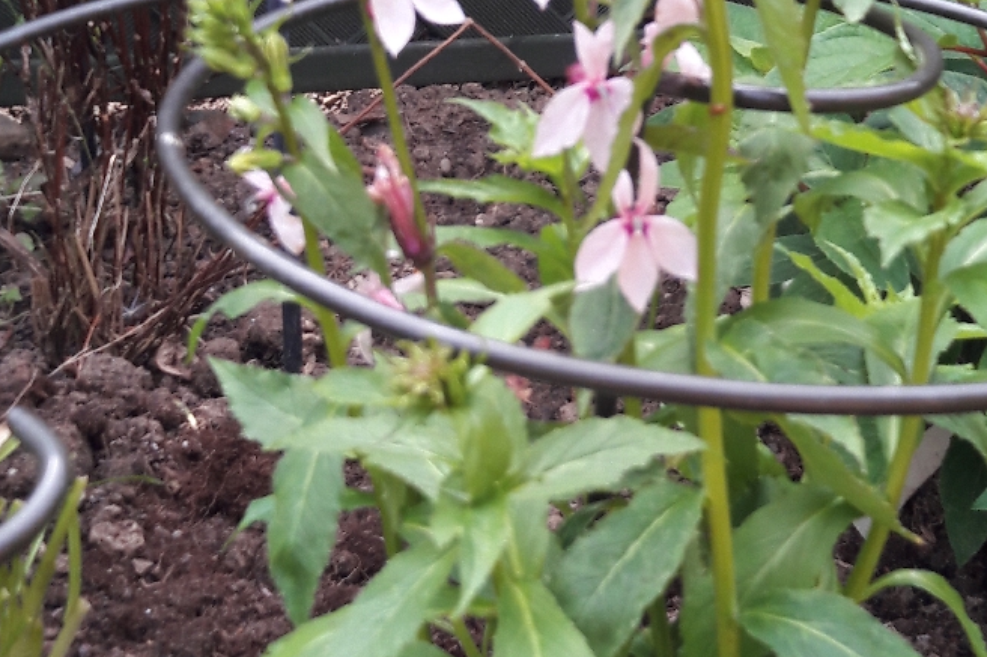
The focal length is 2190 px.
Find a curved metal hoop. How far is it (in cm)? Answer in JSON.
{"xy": [790, 397], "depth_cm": 49.6}
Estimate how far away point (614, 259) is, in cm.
53.2
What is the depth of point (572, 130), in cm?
53.2
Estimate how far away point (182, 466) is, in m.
0.892
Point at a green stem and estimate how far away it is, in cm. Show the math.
Pixel: (909, 421)
Edges: (864, 597), (945, 236)
Size in the image = √((945 - 864)² + (597 - 236)²) = 370 px
True size ≈ 9.8 cm
Depth = focal length × true size / size in the image = 2190 × 9.8 / 370 = 58.0 cm
